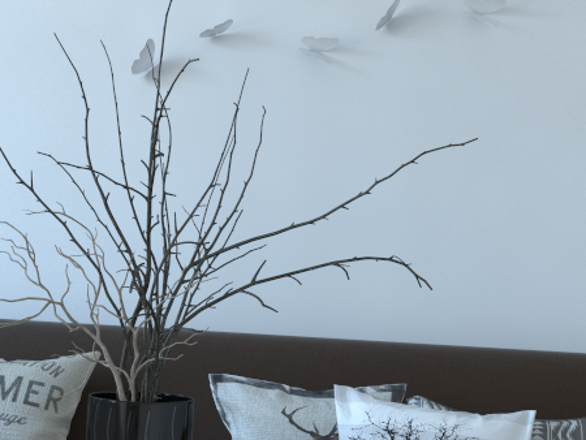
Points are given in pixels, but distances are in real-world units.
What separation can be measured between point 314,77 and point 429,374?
0.89 m

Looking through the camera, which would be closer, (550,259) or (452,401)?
(452,401)

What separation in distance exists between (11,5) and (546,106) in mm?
1553

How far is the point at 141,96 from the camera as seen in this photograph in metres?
3.29

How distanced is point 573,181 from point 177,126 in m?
1.09

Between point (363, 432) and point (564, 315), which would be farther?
point (564, 315)

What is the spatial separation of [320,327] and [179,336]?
1.34ft

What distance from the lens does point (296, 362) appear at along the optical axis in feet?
9.60

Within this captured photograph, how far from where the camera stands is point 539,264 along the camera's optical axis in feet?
10.1

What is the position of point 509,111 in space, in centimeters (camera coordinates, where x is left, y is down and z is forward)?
(-58, -29, 313)

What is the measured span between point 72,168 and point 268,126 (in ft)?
1.92

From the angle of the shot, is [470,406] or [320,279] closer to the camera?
[470,406]

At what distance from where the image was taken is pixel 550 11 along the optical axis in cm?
313

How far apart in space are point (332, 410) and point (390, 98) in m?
0.94

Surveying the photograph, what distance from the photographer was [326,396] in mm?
2717

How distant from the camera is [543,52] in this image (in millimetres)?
3126

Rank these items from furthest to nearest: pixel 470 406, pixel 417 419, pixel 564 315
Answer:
pixel 564 315 → pixel 470 406 → pixel 417 419

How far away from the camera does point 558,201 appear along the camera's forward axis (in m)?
3.10

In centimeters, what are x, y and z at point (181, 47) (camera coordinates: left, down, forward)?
(32, -49, 328)

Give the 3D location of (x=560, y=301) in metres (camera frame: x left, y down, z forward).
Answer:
(-0.70, 0.21, 3.08)

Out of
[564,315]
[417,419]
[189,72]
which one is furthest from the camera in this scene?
[189,72]

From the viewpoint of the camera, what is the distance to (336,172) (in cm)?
319

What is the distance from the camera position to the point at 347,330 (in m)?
3.16
